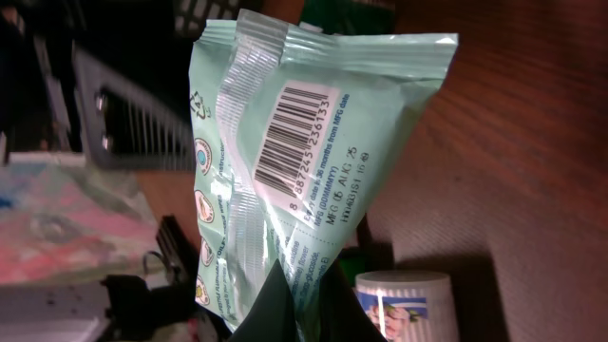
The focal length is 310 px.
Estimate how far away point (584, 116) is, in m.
0.212
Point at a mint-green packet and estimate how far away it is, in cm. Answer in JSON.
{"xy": [324, 95], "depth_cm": 7.3}
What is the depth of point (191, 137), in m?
0.131
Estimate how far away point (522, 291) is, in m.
0.228
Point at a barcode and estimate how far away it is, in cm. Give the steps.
Position in the image: (300, 117)
Edge pixels: (272, 202), (313, 84)
Apparent span = √((313 − 272)² + (202 − 84)²) = 125 px
Physical span ≈ 3.2 cm
Distance from the camera = focal length × physical span ÷ apparent span = 310 × 3.2 ÷ 125 = 7.9 cm
